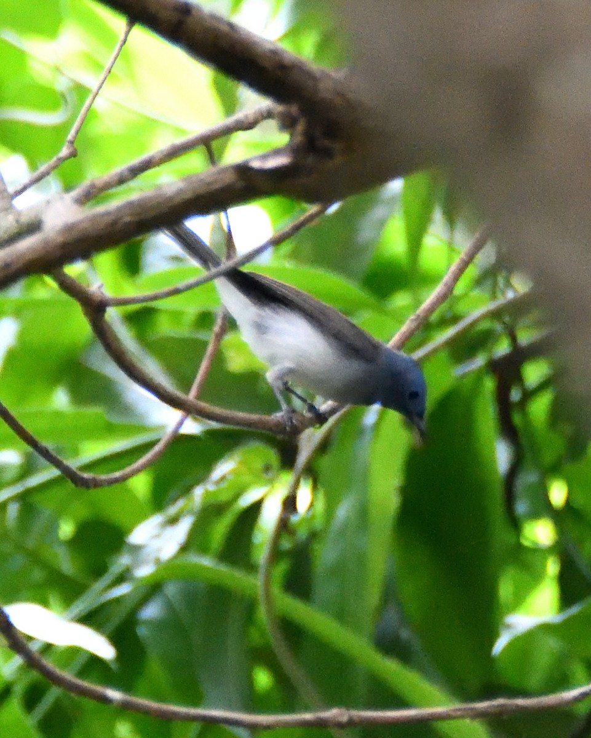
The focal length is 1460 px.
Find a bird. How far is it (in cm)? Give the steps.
Pixel: (311, 342)
Endpoints: (165, 232), (424, 420)
Size in pixels = √((424 - 165)² + (420 - 232)²) = 320 px
Actual size ≈ 13.2 cm
Depth = focal length · actual size / size in pixels = 1460 · 13.2 / 320 = 60.2 cm
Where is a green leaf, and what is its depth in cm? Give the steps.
Pixel: (452, 539)
Endpoints: (452, 682), (457, 386)
Size in pixels = √((457 - 452)² + (682 - 386)²) = 296 px
Actual size ≈ 11.7 cm
Depth = focal length · actual size / size in pixels = 1460 · 11.7 / 296 = 57.7 cm
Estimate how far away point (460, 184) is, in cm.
26.1
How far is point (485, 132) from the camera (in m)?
0.259
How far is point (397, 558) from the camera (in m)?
0.583
